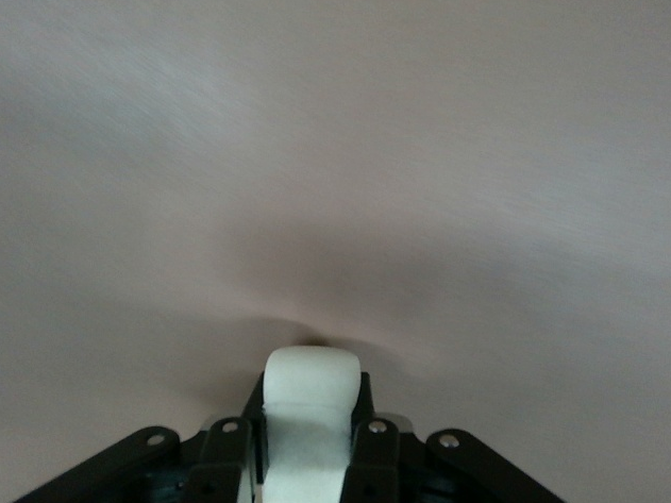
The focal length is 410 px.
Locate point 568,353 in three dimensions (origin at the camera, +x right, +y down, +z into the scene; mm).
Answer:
(103, 45, 180)

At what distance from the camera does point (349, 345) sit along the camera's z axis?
0.173 m

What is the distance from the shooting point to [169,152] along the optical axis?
0.155 meters

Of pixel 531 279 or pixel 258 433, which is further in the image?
pixel 531 279

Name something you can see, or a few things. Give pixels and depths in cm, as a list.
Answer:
- bun (306,406): 13.1 cm

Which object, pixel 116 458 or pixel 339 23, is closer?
pixel 116 458

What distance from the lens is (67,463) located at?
0.572 ft

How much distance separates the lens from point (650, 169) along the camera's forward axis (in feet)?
0.550

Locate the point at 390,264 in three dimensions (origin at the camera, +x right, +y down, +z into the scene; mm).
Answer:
(23, 5, 168)

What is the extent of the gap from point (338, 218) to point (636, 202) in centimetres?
12.5

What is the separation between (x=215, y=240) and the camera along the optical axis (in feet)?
0.531

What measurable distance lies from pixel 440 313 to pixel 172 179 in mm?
120

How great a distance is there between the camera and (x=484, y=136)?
0.161m

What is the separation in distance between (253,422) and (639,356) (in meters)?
0.172

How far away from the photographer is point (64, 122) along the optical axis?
151mm

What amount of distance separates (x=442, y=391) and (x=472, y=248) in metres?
0.064

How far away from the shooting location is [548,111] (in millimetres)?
161

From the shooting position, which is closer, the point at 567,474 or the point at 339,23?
the point at 339,23
